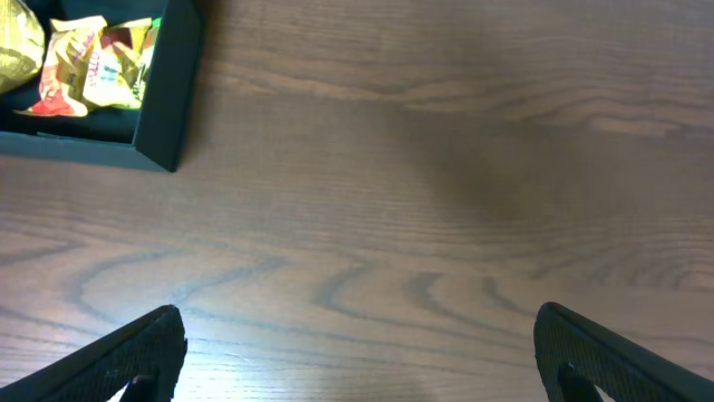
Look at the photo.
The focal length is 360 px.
Lining the jaws up with the yellow crinkly snack packet at column 113, row 74 requires a translation of 231mm left and 38mm up.
The fingertips would draw level with the yellow crinkly snack packet at column 113, row 74 after a forward move of 287mm.
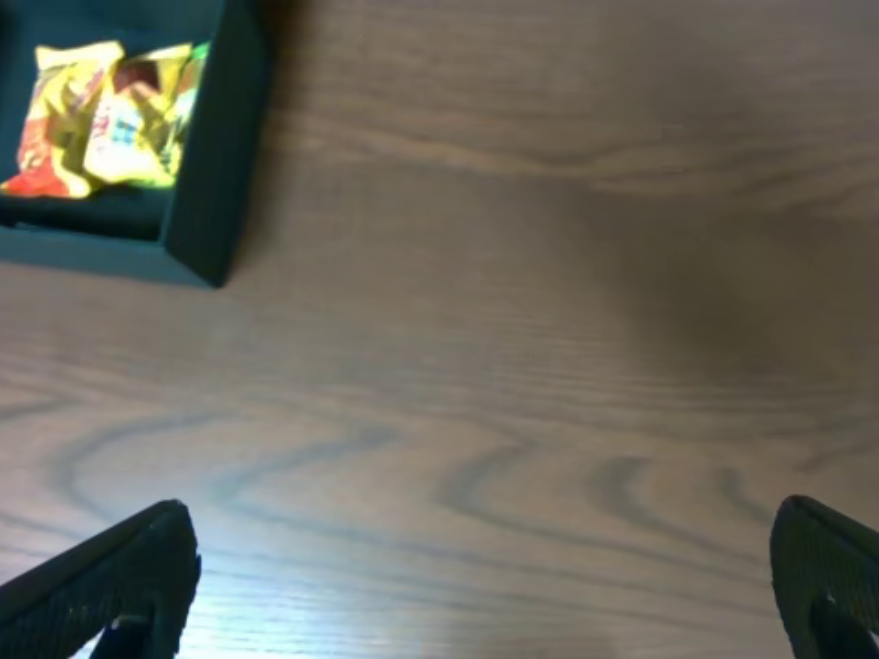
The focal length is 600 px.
Lining the jaws up with the yellow crinkly snack packet at column 74, row 70 requires a translation of 251mm left and 65mm up.
The fingertips would draw level with the yellow crinkly snack packet at column 74, row 70 after a forward move of 324mm.
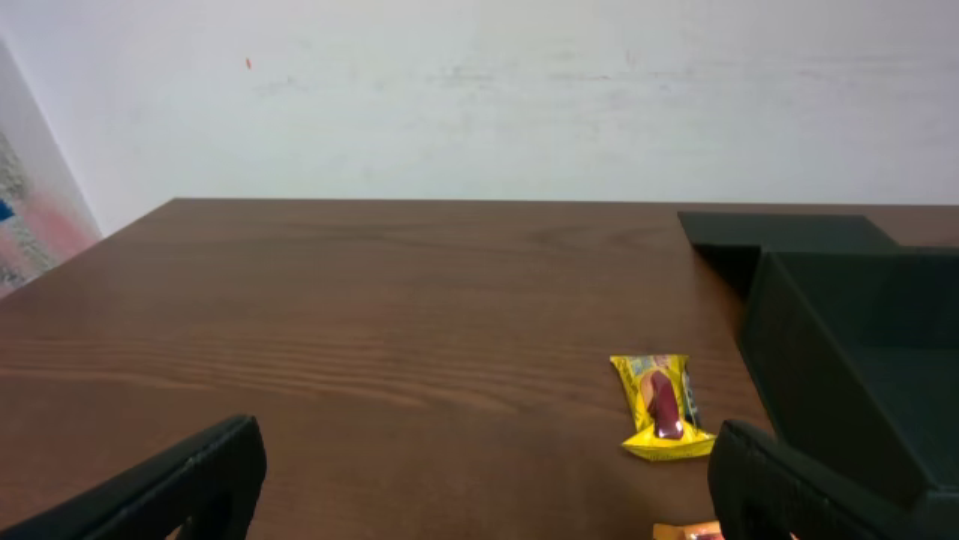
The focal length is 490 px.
The fingertips would draw level with the crinkled yellow snack packet at column 670, row 437 after a forward move of 132mm.
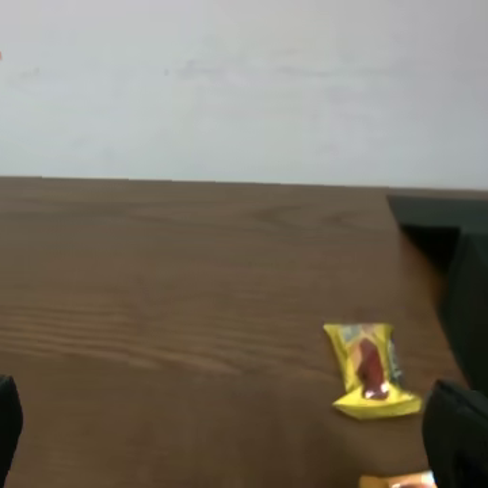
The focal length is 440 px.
The fingertips would draw level with the crinkled yellow snack packet at column 376, row 399 after a forward move of 132mm.
